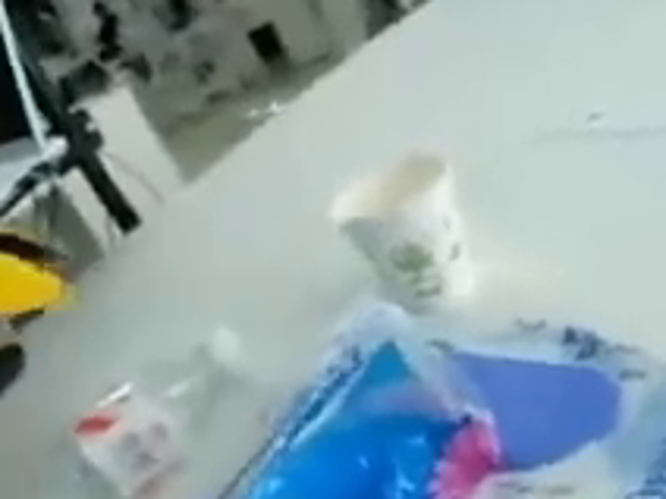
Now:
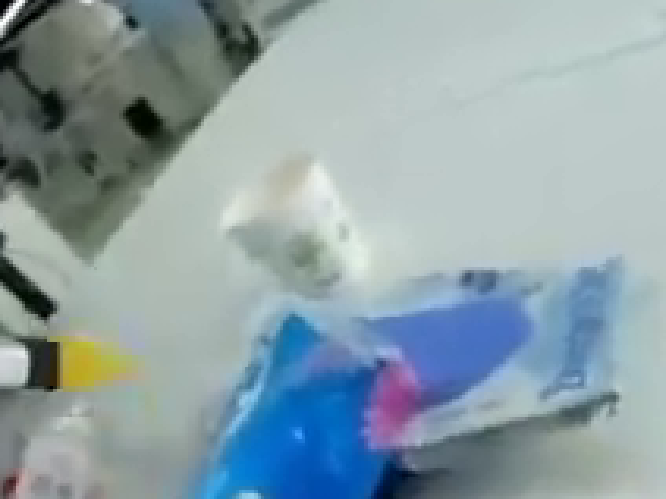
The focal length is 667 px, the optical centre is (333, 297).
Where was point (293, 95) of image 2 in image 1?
[430, 73]
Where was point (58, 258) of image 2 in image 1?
[153, 172]
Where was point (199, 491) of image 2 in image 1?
[248, 491]
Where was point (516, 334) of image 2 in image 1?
[607, 419]
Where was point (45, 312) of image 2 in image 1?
[128, 225]
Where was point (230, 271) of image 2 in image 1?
[330, 250]
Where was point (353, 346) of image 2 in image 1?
[443, 395]
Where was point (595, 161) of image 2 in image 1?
out of view
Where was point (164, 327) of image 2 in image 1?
[247, 283]
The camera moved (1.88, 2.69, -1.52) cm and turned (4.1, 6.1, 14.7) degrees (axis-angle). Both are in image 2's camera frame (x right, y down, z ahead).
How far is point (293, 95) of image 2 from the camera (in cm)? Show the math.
Same point in image 1: (430, 73)
Lens distortion: too large to triangulate
Estimated depth: about 81.8 cm
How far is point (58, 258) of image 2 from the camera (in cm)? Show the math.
Same point in image 1: (153, 172)
Lens distortion: too large to triangulate
Estimated depth: about 220.1 cm
